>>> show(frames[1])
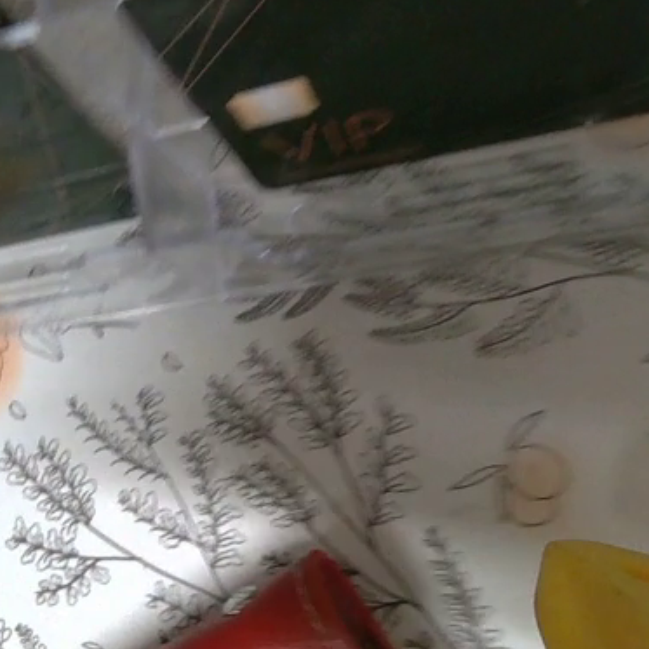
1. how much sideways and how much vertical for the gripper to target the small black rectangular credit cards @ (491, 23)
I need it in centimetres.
2.9 cm to the right, 6.9 cm up.
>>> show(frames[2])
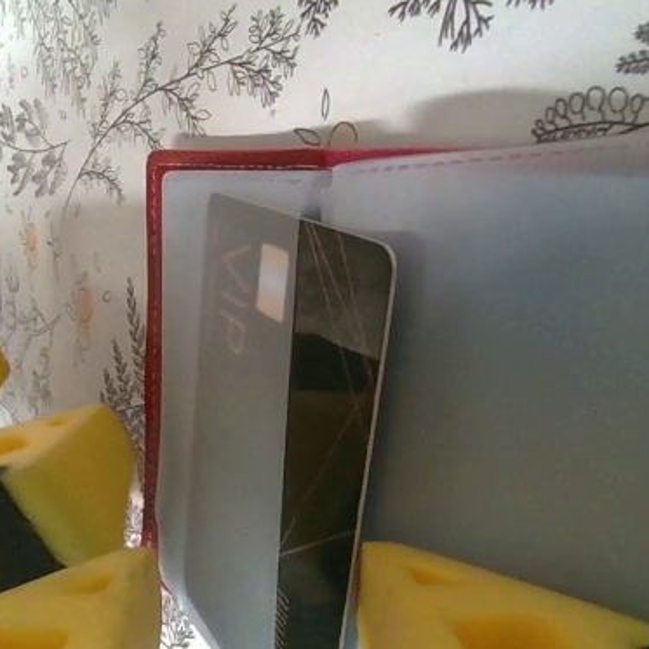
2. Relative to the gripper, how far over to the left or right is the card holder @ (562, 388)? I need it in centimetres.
3.3 cm to the right.
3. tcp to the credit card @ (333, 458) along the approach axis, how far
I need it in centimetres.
~1.2 cm.
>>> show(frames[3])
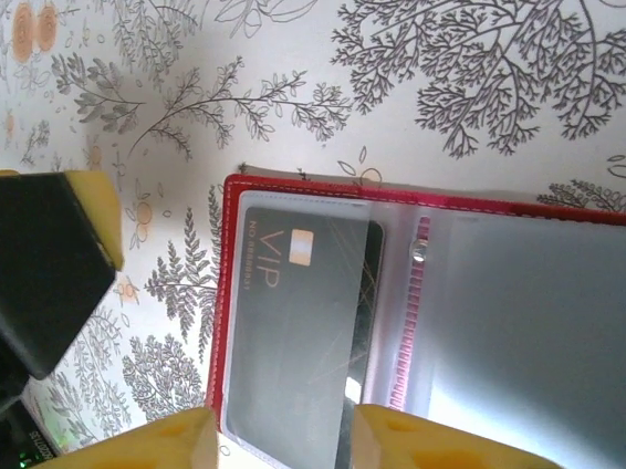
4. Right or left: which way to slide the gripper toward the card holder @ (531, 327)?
Right.
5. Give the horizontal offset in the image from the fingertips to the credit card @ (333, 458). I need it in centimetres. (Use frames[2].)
1.0 cm to the right.
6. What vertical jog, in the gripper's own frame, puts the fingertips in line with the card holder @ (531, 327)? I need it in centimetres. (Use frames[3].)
1.2 cm up.
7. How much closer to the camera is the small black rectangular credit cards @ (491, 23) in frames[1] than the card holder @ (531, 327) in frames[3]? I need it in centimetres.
2.1 cm.
